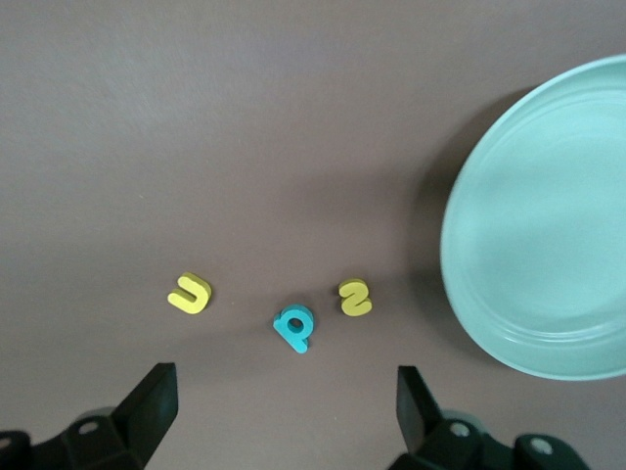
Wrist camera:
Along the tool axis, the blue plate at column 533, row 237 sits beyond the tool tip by 8.7 cm.
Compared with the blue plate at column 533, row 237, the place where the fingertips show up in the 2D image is lower.
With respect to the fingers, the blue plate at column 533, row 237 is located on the right.
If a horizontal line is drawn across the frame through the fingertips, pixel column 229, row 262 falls above it.
